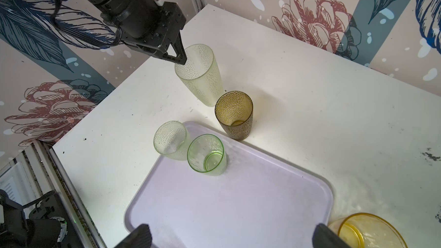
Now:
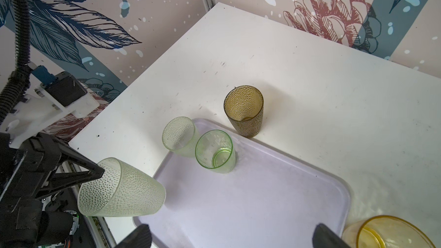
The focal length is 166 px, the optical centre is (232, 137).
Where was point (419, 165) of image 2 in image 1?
[393, 165]
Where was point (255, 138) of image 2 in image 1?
[245, 140]
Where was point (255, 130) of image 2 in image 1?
[246, 133]
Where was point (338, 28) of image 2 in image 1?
[323, 35]
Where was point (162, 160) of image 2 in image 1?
[153, 164]
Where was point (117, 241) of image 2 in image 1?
[110, 245]
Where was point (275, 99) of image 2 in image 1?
[264, 103]
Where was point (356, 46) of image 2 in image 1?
[339, 53]
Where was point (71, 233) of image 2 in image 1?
[58, 240]
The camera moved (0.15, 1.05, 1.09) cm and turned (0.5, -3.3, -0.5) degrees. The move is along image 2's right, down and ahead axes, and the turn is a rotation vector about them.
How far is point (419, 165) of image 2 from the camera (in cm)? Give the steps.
Match in image 1: (393, 165)
Lens distortion: small
Corrected for the turn = (393, 165) rotated by (-0.5, 3.3, 0.5) degrees = (413, 170)
Shift in x = 413 − 419 = -6 px, too small to triangulate
Estimated depth ≈ 29.7 cm
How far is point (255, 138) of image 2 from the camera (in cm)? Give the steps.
Match in image 1: (245, 140)
Lens distortion: small
Corrected for the turn = (245, 140) rotated by (-0.5, 3.3, 0.5) degrees = (255, 142)
Shift in y = 142 − 138 = 4 px, too small to triangulate
Estimated depth ≈ 38.7 cm
